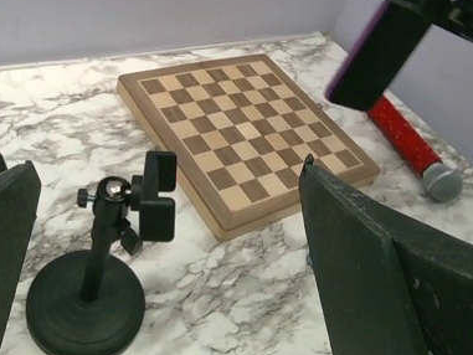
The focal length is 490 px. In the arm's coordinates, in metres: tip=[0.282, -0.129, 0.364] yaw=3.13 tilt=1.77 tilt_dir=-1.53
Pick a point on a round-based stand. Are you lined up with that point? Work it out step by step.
Round-based stand: at (81, 333)
Spot straight below the gripper: below the picture
Gap right in the picture ≈ -0.010 m
Gap up in the picture ≈ 0.114 m
Picture right, in the arm's axes = (cos(yaw), sin(yaw)) = (cos(3.13), sin(3.13)) = (-1.000, 0.012)
Picture up, in the arm's axes = (-sin(yaw), cos(yaw)) = (-0.012, -1.000)
Move = gap right * picture right + gap up * picture up = -0.010 * (-1.000, 0.012) + 0.114 * (-0.012, -1.000) = (0.009, -0.114) m
Goal = tip + move = (0.282, -0.129) + (0.009, -0.114) = (0.291, -0.243) m
Distance to move = sqrt(0.009^2 + (-0.114)^2) = 0.114 m
Lined up (within 0.02 m)? 0.114 >= 0.02, so no
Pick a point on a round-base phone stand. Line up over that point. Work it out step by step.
Round-base phone stand: at (87, 305)
Spot straight below the gripper: below the picture
Gap right in the picture ≈ -0.009 m
Gap up in the picture ≈ 0.139 m
Picture right, in the arm's axes = (cos(yaw), sin(yaw)) = (cos(3.13), sin(3.13)) = (-1.000, 0.012)
Picture up, in the arm's axes = (-sin(yaw), cos(yaw)) = (-0.012, -1.000)
Move = gap right * picture right + gap up * picture up = -0.009 * (-1.000, 0.012) + 0.139 * (-0.012, -1.000) = (0.007, -0.139) m
Goal = tip + move = (0.282, -0.129) + (0.007, -0.139) = (0.289, -0.268) m
Distance to move = sqrt(0.007^2 + (-0.139)^2) = 0.139 m
Lined up before moving (within 0.02 m)? 0.139 >= 0.02, so no
